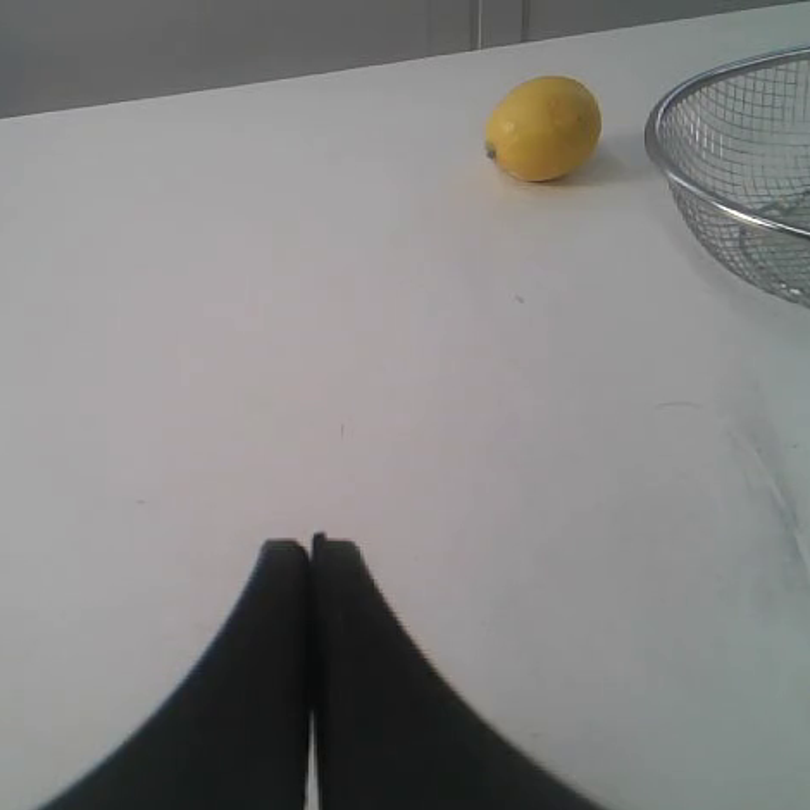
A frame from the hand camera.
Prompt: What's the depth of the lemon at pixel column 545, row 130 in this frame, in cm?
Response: About 46.3 centimeters.

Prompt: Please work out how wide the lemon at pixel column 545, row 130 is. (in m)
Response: About 0.062 meters.

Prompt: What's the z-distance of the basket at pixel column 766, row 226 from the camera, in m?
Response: About 0.325 meters.

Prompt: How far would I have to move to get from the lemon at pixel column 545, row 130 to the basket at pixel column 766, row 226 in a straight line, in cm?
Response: About 16.3 centimeters.

